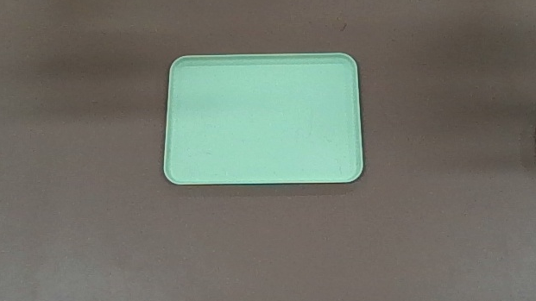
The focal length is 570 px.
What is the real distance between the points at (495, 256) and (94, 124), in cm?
80.5
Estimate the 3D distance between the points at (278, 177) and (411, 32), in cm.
41.9
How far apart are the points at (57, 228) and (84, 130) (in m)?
0.20
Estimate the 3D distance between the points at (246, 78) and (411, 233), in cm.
43.9
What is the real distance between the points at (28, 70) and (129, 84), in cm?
21.5
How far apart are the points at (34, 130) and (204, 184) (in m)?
0.36
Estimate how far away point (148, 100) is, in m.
1.16
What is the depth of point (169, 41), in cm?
120.3
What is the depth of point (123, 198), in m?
1.08
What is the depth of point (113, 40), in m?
1.21
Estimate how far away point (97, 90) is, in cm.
116.8
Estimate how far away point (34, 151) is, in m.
1.12
